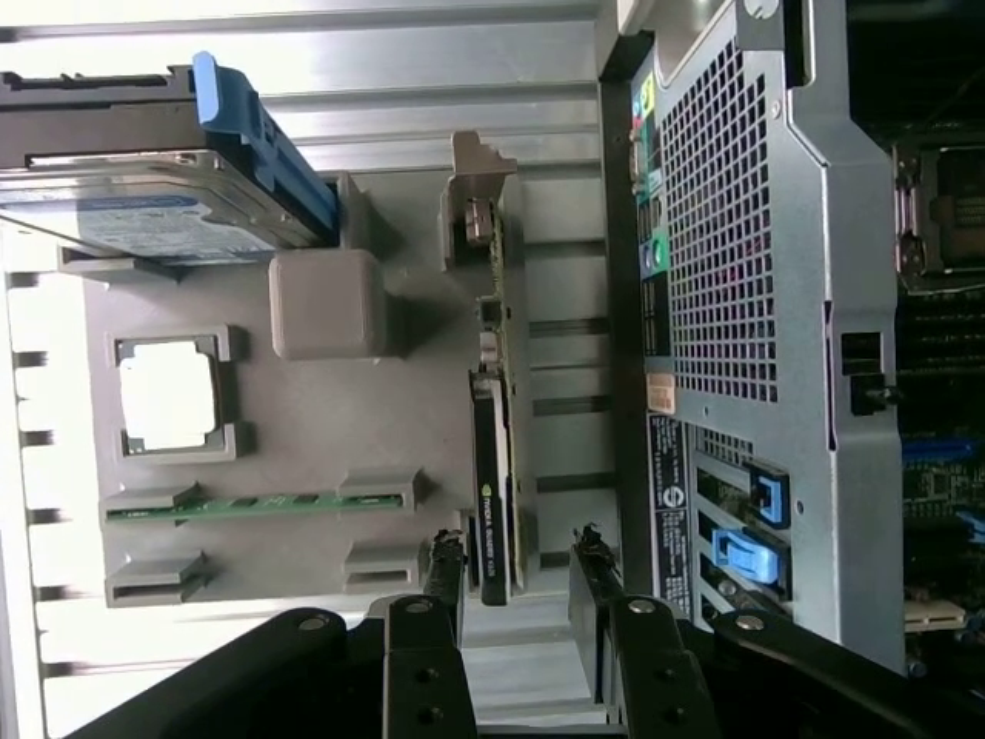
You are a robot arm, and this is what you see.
Edge to edge, the grey holder tray at pixel (325, 308) spans 3 cm.
The Euclidean distance from the grey holder tray at pixel (325, 308) to the gpu at pixel (493, 464) measures 10 cm.
The range from the camera to the gpu at pixel (493, 464) is 23 cm.
